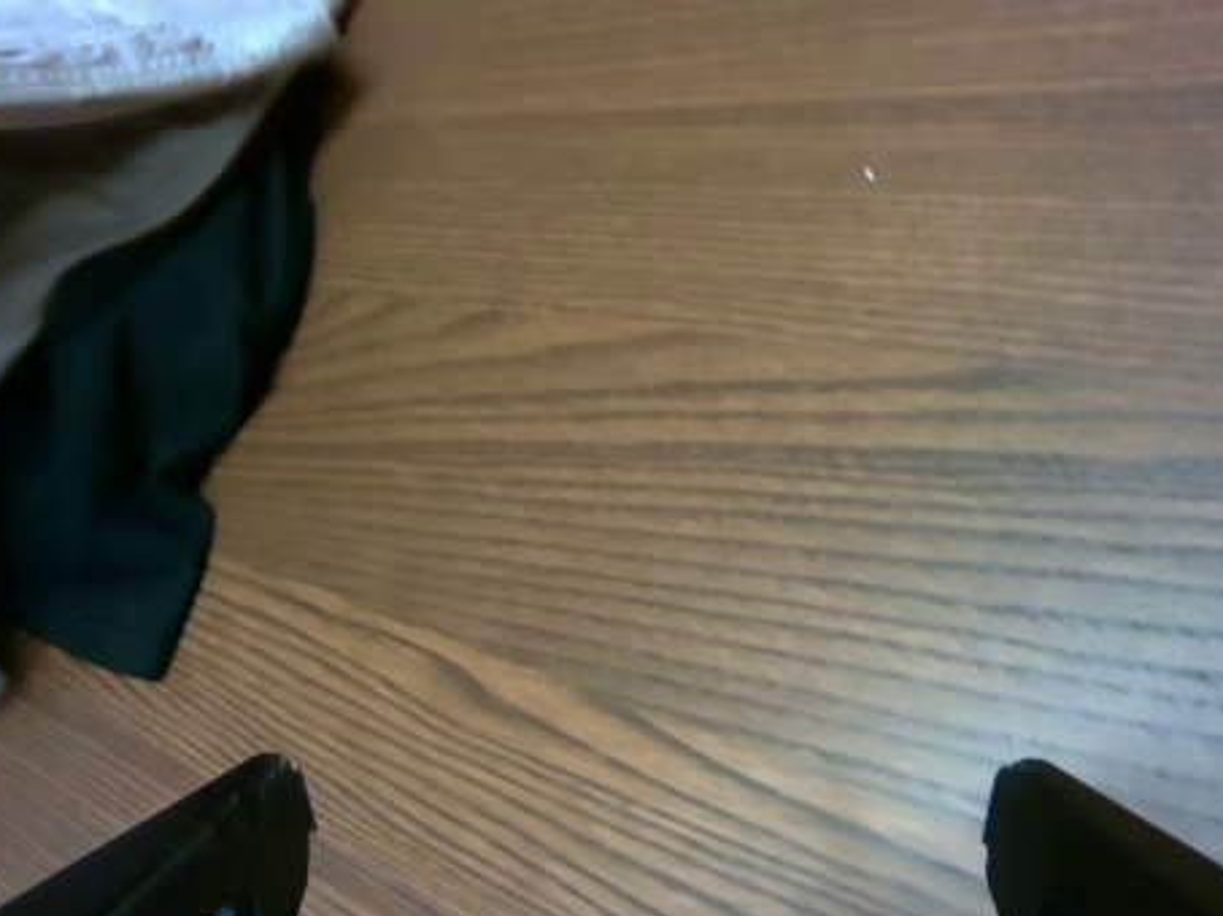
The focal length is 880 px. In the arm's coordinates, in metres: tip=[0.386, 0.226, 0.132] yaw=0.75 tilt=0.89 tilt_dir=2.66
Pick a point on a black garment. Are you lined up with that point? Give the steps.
Black garment: at (68, 552)
Going straight down, the gripper lands at: (866, 826)
Error right in the picture ≈ -0.301 m
Error up in the picture ≈ 0.101 m
Picture right, in the arm's axes = (cos(yaw), sin(yaw)) = (cos(0.75), sin(0.75)) = (0.732, 0.682)
Picture up, in the arm's axes = (-sin(yaw), cos(yaw)) = (-0.682, 0.732)
Move = error right × picture right + error up × picture up = -0.301 × (0.732, 0.682) + 0.101 × (-0.682, 0.732) = (-0.289, -0.131) m
New position = tip + move = (0.386, 0.226) + (-0.289, -0.131) = (0.097, 0.095) m
Distance to move = √((-0.289)² + (-0.131)²) = 0.317 m
Lined up (within 0.02 m)? 0.317 ≥ 0.02, so no
